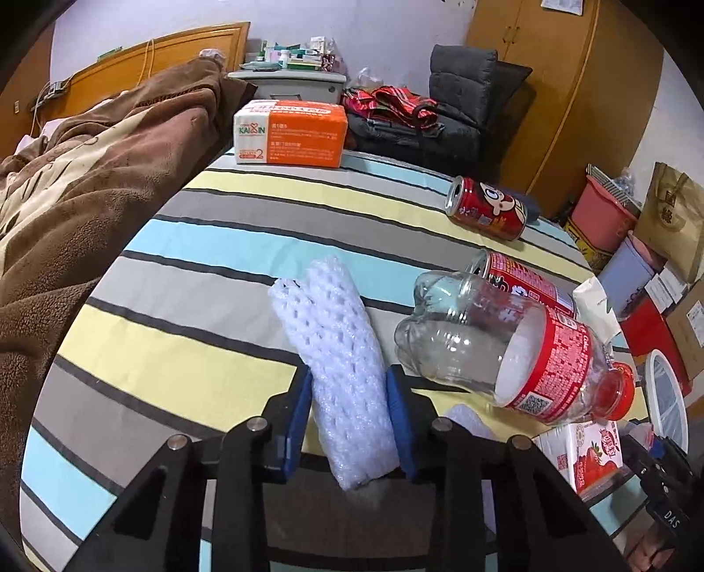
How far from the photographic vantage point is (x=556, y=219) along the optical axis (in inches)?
30.66

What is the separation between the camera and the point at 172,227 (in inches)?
7.33

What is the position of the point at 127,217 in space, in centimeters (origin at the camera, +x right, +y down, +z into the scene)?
(-35.1, -13.7, 30.9)

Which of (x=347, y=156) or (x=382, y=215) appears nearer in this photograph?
(x=382, y=215)

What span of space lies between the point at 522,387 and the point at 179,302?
19.2 cm

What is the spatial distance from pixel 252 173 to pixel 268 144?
0.127 feet

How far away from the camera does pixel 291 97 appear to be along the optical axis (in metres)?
0.683

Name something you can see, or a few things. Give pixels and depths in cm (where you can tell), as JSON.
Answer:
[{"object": "wooden wardrobe", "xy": [572, 79]}, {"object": "red cartoon can", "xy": [486, 206], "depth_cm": 23.6}, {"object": "white foam net sleeve", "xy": [339, 352]}, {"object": "clear plastic bottle", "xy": [497, 347]}, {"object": "brown blanket", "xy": [88, 185]}]

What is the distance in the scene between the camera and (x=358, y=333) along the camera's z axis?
0.117 meters

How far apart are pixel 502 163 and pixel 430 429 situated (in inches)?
40.85

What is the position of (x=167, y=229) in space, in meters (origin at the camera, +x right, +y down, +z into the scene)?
(-0.150, -0.062, 0.184)

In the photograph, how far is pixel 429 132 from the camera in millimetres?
671

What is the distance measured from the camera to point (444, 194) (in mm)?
311

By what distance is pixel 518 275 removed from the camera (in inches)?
5.90

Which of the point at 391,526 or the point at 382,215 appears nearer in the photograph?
the point at 391,526

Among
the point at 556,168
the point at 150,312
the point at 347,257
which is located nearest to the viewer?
the point at 150,312

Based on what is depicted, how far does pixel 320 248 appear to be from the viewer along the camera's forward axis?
198 millimetres

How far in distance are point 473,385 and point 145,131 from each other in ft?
2.554
